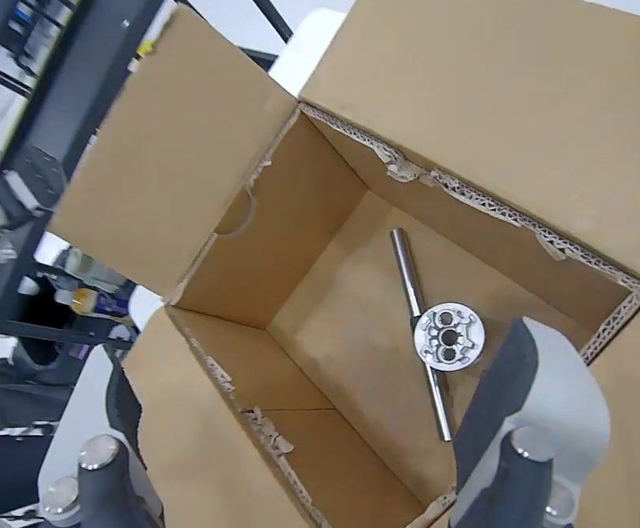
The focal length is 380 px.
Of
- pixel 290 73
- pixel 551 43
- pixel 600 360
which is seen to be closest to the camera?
pixel 600 360

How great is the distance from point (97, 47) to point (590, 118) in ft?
2.424

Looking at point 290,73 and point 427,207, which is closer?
point 427,207

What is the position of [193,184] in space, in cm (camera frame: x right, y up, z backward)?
(-11.4, 6.8, -35.2)

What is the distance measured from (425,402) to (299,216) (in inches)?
9.12

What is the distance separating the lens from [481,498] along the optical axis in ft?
0.217

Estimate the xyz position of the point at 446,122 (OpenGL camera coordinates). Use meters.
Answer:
(0.085, 0.093, -0.264)

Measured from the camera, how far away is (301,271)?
1.560 feet

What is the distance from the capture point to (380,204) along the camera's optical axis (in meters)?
0.452

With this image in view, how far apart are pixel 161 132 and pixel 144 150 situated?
22 millimetres

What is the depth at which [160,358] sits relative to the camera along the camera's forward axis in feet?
1.144

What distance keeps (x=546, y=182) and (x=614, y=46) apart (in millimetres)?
87

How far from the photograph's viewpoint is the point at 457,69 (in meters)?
0.269

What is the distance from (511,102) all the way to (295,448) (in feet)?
0.960

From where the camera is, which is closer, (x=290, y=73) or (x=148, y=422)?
(x=148, y=422)

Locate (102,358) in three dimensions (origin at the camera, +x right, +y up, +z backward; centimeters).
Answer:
(-5.8, -2.6, -10.1)

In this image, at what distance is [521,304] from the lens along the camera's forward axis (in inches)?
13.55

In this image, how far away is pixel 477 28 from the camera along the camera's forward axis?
0.876ft

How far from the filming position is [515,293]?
0.350m

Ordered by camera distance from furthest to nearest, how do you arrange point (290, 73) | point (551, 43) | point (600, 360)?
point (290, 73), point (551, 43), point (600, 360)

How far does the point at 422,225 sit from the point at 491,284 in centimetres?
9.8

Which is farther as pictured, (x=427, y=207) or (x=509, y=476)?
(x=427, y=207)

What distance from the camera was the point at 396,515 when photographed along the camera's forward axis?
0.967 ft
